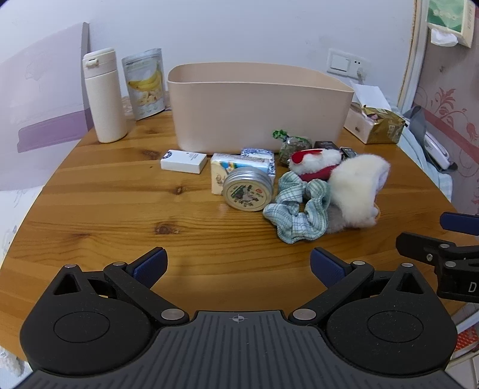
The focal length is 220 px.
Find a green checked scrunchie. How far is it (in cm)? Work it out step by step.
Location: (296, 209)
Endpoints: (263, 209), (329, 205)
Apparent size = sqrt((329 - 263)^2 + (209 - 205)^2) = 66 px
Real size ≈ 6.9 cm
Distance from the camera = focal length * real size / apparent size = 220 * 6.9 / 66 = 23.0 cm
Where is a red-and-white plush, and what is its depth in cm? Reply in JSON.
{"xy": [317, 162], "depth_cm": 25.7}
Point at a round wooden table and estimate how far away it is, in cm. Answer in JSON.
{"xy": [120, 209], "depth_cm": 24.6}
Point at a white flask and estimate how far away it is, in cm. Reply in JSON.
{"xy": [105, 96], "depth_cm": 31.1}
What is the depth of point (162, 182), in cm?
28.9
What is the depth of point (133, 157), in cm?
33.3
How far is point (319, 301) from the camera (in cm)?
6.7
